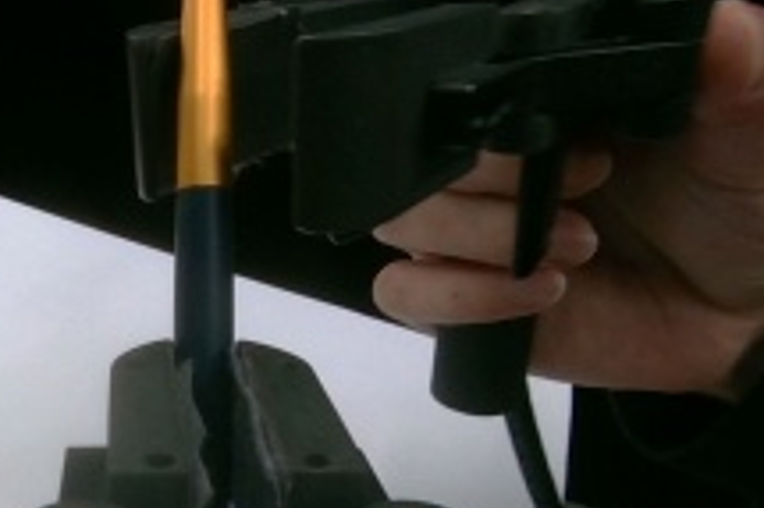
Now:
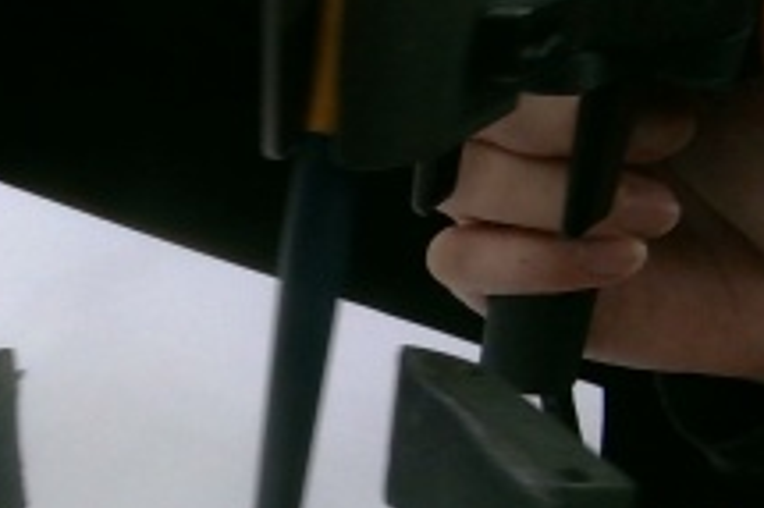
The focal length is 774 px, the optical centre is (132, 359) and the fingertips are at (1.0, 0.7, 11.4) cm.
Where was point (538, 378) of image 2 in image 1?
[484, 399]
